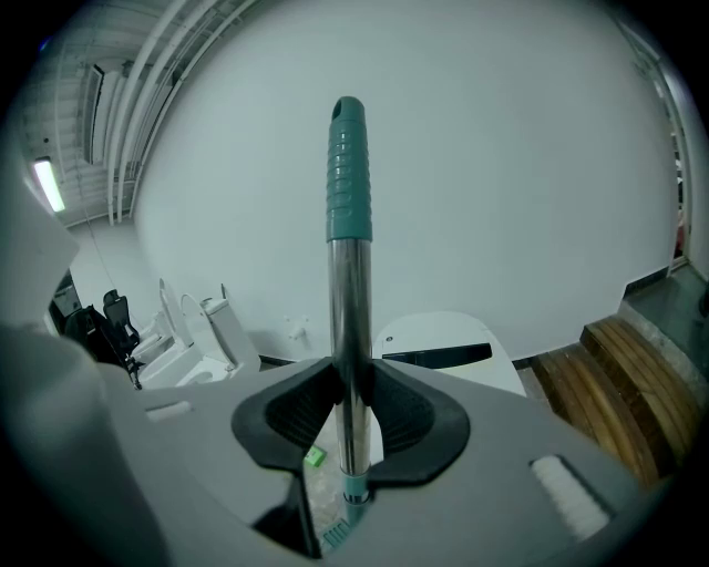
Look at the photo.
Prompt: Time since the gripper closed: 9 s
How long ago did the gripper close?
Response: The gripper closed 9 seconds ago.

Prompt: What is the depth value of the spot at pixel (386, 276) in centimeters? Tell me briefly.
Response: Looks like 63.2cm.

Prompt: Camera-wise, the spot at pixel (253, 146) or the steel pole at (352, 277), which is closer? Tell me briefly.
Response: That would be the steel pole at (352, 277).

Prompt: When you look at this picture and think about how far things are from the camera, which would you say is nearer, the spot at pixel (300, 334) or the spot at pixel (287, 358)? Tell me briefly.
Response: Going with the spot at pixel (300, 334).

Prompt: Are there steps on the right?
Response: Yes, there are.

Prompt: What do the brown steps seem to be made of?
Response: They seem to be made of wood.

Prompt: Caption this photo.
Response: Gripper holding a teal-handled pole near toilets

